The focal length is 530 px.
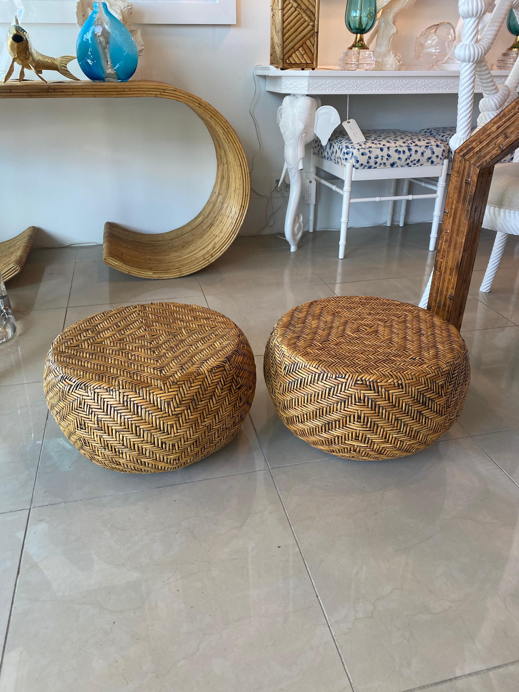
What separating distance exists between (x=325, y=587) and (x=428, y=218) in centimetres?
278

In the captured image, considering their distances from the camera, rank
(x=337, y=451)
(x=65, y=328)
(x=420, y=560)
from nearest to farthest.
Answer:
(x=420, y=560), (x=337, y=451), (x=65, y=328)

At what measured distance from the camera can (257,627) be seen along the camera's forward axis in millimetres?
973

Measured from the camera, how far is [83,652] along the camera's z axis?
94 cm

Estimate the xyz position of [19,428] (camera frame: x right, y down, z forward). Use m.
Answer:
(-0.68, 0.23, 1.50)

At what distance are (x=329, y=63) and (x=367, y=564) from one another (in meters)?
2.59

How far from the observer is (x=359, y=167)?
8.20 feet

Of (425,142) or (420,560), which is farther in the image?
(425,142)

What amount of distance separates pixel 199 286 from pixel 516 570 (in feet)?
5.64

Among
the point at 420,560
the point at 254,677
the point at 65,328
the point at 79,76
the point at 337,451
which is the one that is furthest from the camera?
the point at 79,76

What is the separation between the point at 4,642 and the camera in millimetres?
954

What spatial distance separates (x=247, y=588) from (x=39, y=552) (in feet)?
1.48

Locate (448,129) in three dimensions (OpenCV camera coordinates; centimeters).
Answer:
(104, -119, 292)

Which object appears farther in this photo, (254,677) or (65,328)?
(65,328)

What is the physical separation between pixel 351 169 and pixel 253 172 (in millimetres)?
667

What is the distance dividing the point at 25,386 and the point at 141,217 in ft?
4.93

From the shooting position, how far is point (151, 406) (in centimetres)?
115

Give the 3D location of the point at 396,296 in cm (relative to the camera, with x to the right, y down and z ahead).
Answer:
(59, -21, 229)

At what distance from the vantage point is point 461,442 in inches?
56.7

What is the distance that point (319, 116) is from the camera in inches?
97.8

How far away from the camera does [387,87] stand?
2.45 meters

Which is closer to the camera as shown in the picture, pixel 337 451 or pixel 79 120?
pixel 337 451

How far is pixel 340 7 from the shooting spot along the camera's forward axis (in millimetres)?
2709
